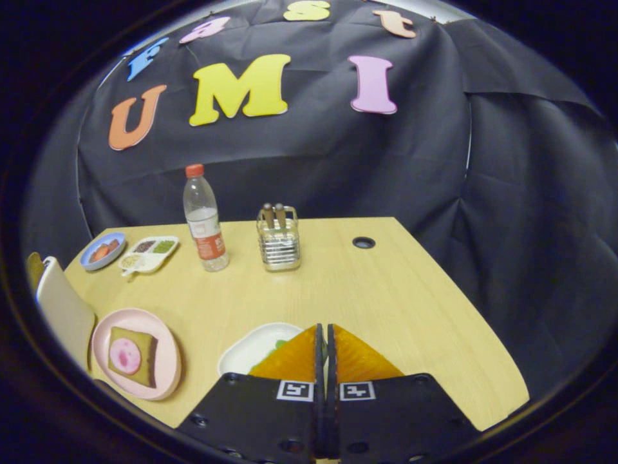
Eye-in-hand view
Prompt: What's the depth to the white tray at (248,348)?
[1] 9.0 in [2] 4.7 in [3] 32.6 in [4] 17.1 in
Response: 1

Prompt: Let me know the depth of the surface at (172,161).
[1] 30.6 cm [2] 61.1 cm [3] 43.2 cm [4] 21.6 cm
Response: 2

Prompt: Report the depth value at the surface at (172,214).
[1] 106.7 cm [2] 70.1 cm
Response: 2

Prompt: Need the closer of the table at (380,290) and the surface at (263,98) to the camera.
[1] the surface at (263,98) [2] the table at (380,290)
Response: 2

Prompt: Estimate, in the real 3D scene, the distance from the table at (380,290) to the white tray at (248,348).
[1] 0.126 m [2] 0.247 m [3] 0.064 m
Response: 2

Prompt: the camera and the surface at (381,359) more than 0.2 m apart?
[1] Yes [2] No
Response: 2

